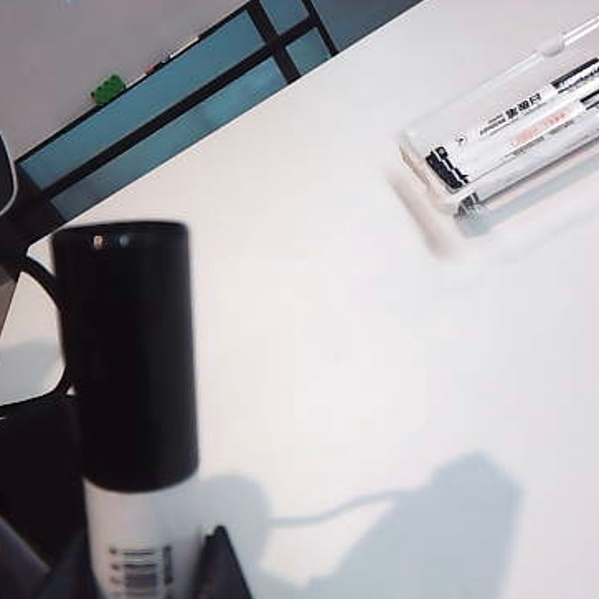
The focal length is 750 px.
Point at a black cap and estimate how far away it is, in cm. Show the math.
Position in the image: (124, 269)
Endpoints: (119, 223), (133, 491)
Size in the image = √((133 - 119)² + (491 - 223)²) = 268 px
True size ≈ 3.0 cm
Distance from the camera = focal length · true size / size in the image = 750 · 3.0 / 268 = 8.4 cm
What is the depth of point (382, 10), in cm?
283.4
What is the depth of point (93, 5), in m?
2.289
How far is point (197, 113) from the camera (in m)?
2.873
